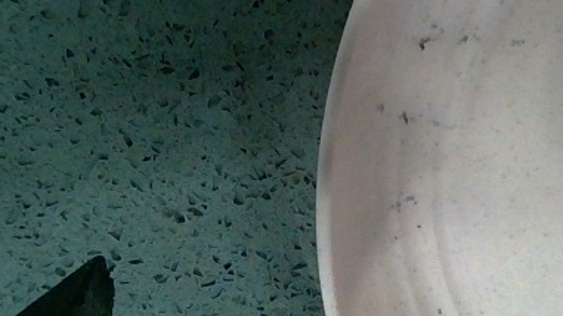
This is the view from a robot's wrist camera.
The displacement from the fingertips to the cream plate at (553,99) in the end-effector frame is 2 in right, 1 in up and 2 in forward.
